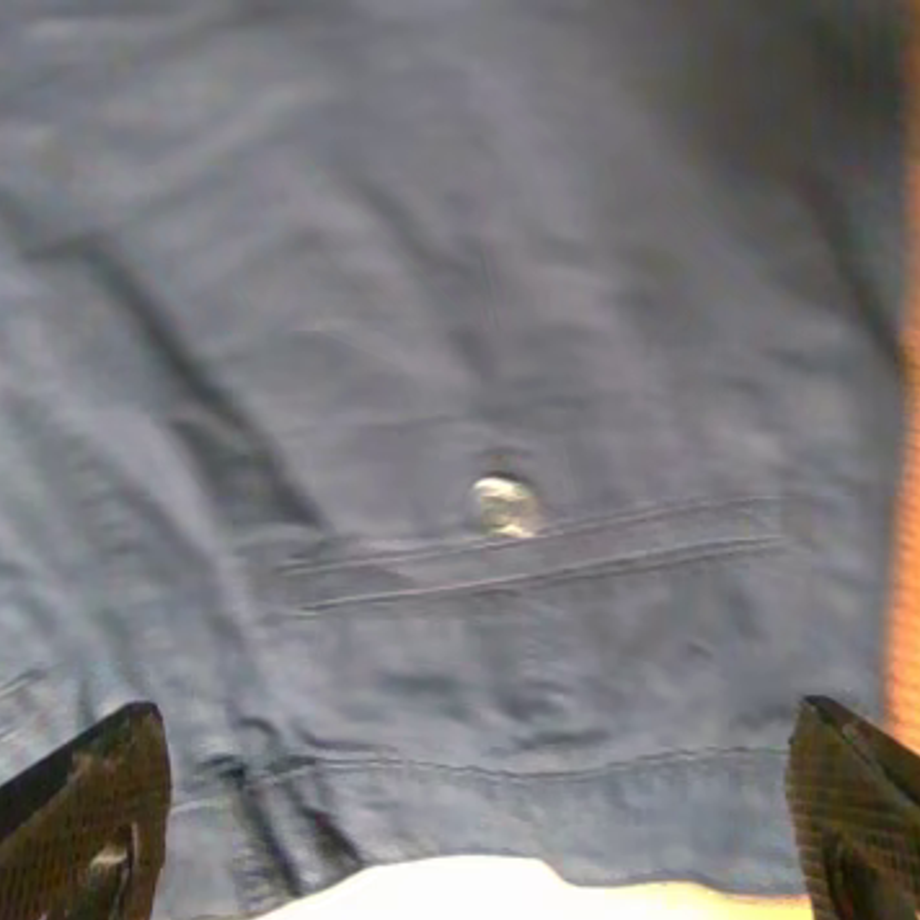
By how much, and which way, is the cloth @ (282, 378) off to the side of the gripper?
Estimate: 5.6 cm left.
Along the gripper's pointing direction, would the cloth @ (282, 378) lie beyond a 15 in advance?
nope
